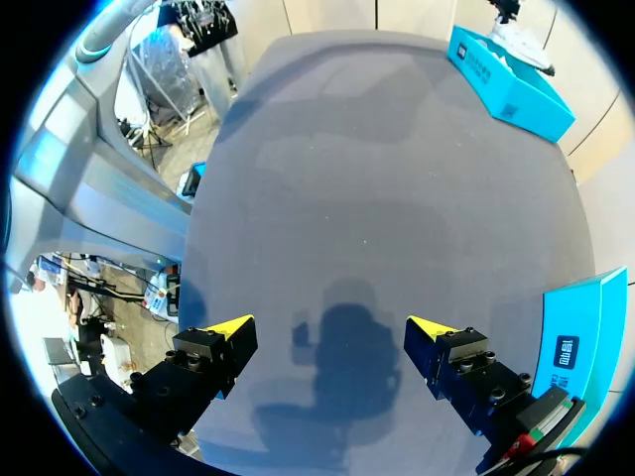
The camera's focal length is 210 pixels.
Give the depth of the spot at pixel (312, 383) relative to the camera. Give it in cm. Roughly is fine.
Roughly 23 centimetres.

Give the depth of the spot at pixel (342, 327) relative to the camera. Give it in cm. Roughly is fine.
Roughly 25 centimetres.

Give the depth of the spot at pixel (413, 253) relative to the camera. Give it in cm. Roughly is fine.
Roughly 27 centimetres.

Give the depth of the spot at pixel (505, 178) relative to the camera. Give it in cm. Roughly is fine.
Roughly 28 centimetres.

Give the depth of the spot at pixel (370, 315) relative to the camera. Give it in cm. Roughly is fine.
Roughly 25 centimetres.

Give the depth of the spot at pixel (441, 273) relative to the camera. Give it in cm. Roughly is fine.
Roughly 25 centimetres.

